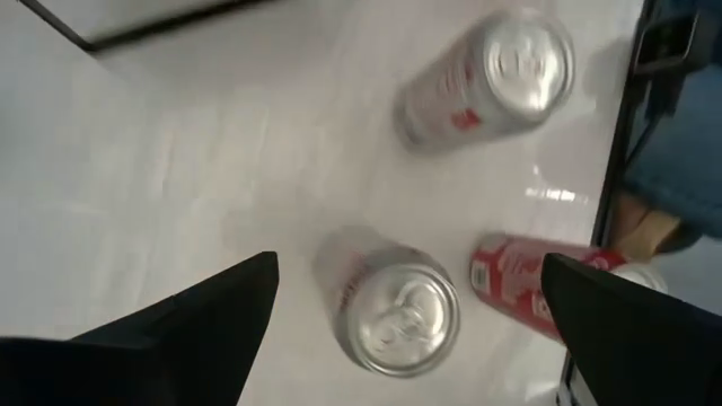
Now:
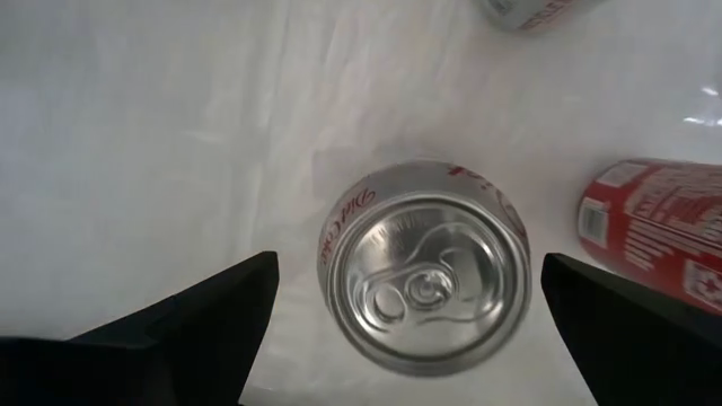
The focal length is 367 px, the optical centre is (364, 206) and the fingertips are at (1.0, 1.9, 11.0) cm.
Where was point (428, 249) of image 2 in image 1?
[405, 298]
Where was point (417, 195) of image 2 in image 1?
[398, 267]
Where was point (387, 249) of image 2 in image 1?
[383, 300]
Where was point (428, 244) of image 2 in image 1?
[405, 295]
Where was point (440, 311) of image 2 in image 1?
[416, 335]
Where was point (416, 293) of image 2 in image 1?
[402, 325]
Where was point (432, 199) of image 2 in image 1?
[406, 269]
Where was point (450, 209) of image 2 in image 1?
[416, 274]
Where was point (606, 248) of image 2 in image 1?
[490, 293]
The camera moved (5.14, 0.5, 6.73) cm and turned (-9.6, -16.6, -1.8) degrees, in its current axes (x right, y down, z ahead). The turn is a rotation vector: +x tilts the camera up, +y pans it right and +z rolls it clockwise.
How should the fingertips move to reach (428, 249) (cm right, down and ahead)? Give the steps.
Match in image 1: (405, 298)
Lens distortion: small
With the camera's turn undone = (405, 298) rotated by (9.6, 16.6, 1.8) degrees = (515, 242)
Shift in x = 515 - 428 = 87 px
Pixels from centre = 515 - 364 = 151 px
Depth = (focal length * move right - pixels from centre * move ahead) / shift = (367 * 5.14 - 151 * 6.73) / 87 = (1886.38 - 1016.23) / 87 = 870.15 / 87 = 10.0 cm
Right of the camera = (x - centre x) * depth / focal length = (428 - 364) * 10.0 / 367 = 1.7 cm
Down from the camera = (y - centre y) * depth / focal length = (249 - 206) * 10.0 / 367 = 1.2 cm
Offset = (right, down, depth) - fingertips = (1.7, 1.2, 10.0) - (1.0, 1.9, 11.0) = (0.7, -0.7, -1.0) cm
Between the fingers? maybe
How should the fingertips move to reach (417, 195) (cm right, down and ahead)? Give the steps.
Match in image 1: (398, 267)
Lens distortion: small
With the camera's turn undone = (398, 267) rotated by (9.6, 16.6, 1.8) degrees = (509, 209)
Shift in x = 509 - 417 = 92 px
Pixels from centre = 509 - 364 = 145 px
Depth = (focal length * move right - pixels from centre * move ahead) / shift = (367 * 5.14 - 145 * 6.73) / 92 = (1886.38 - 975.85) / 92 = 910.53 / 92 = 9.9 cm
Right of the camera = (x - centre x) * depth / focal length = (417 - 364) * 9.9 / 367 = 1.4 cm
Down from the camera = (y - centre y) * depth / focal length = (195 - 206) * 9.9 / 367 = -0.3 cm
Offset = (right, down, depth) - fingertips = (1.4, -0.3, 9.9) - (1.0, 1.9, 11.0) = (0.4, -2.2, -1.1) cm
Between the fingers? no
